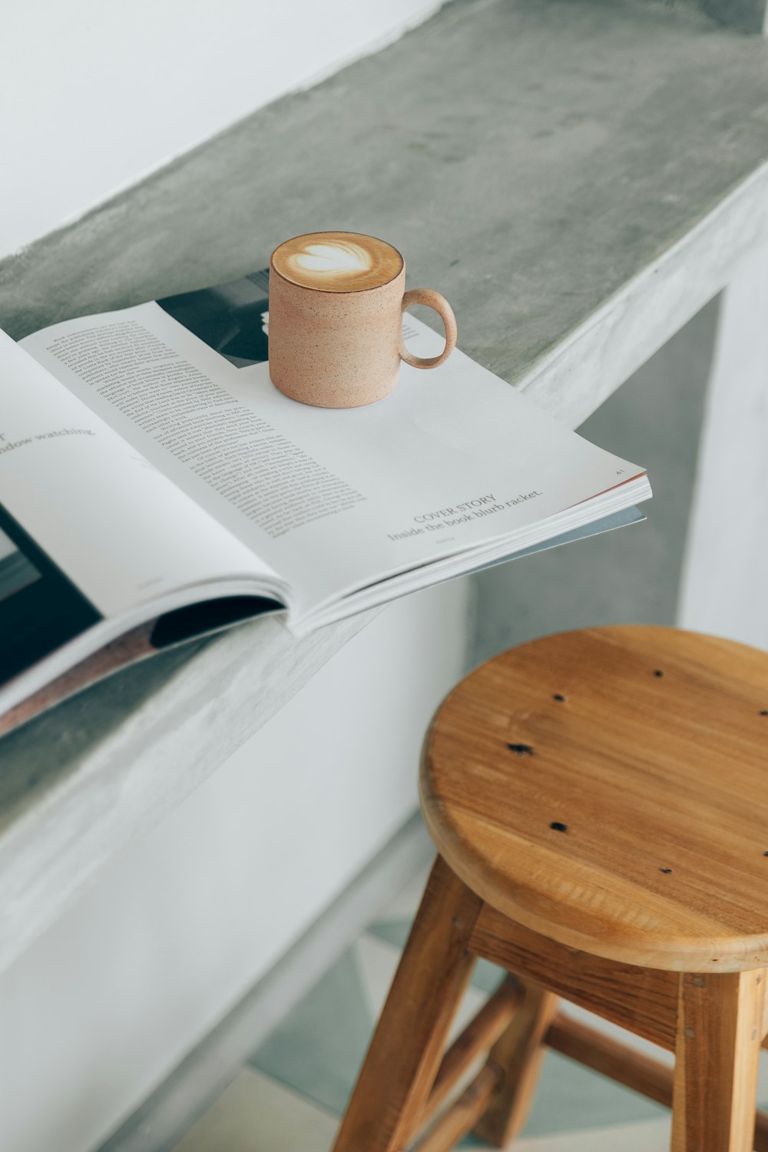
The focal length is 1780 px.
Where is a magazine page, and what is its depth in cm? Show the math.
Pixel: (322, 458)
Opposite edges: (23, 342), (636, 494)
Size in pixels = √((636 − 23)² + (494 − 342)²) = 632 px
Real size ≈ 34.6 cm
Distance from the camera = focal length × real size ÷ size in pixels = 1780 × 34.6 ÷ 632 = 97.4 cm
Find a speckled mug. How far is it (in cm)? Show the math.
Pixel: (343, 319)
Opposite edges: (329, 232), (357, 407)
Size in pixels = √((357 − 329)² + (407 − 232)²) = 177 px
Real size ≈ 9.8 cm
Distance from the camera = focal length × real size ÷ size in pixels = 1780 × 9.8 ÷ 177 = 98.6 cm
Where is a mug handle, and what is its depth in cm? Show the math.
Pixel: (445, 319)
Opposite edges: (429, 366), (431, 288)
Size in pixels = √((431 − 429)² + (366 − 288)²) = 78 px
Real size ≈ 4.4 cm
Distance from the camera = focal length × real size ÷ size in pixels = 1780 × 4.4 ÷ 78 = 100.4 cm
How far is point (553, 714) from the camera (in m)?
1.12
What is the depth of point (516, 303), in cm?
111.1
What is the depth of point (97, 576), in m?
0.81
